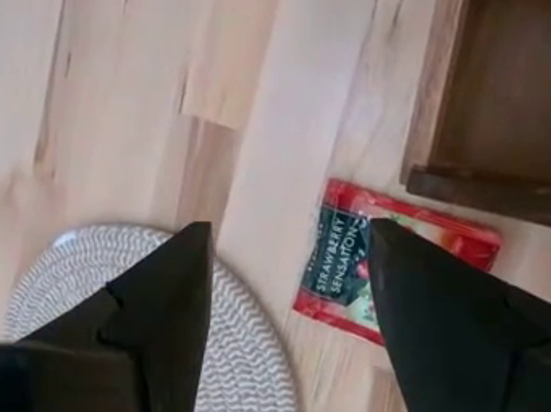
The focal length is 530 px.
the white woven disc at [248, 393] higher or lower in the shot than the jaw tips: lower
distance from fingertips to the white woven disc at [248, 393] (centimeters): 18
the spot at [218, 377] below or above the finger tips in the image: below
